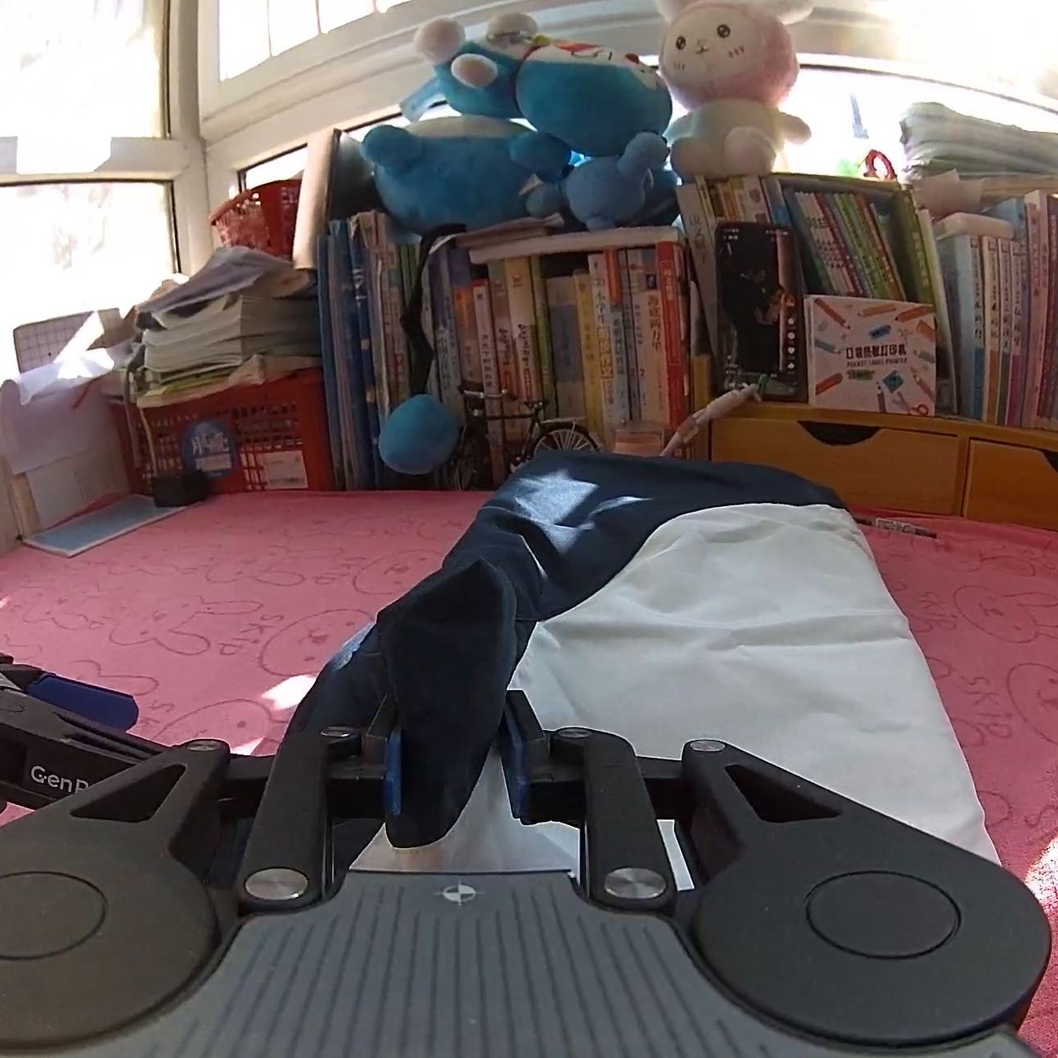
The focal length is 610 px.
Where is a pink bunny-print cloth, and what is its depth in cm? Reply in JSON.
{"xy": [216, 611], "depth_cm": 39.4}
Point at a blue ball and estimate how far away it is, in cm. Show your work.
Position in the image: (420, 435)
Endpoints: (401, 472), (437, 400)
Span in pixels = √((437 − 401)² + (472 − 400)²) = 80 px
Actual span ≈ 7.7 cm
Distance from the camera = focal length × actual span ÷ span in pixels = 610 × 7.7 ÷ 80 = 58.7 cm
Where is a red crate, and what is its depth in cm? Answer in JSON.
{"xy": [257, 439], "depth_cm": 66.0}
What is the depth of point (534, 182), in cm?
50.1
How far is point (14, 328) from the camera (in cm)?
60.9
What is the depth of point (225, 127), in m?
0.759
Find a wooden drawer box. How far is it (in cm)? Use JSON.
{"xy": [885, 468], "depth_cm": 41.8}
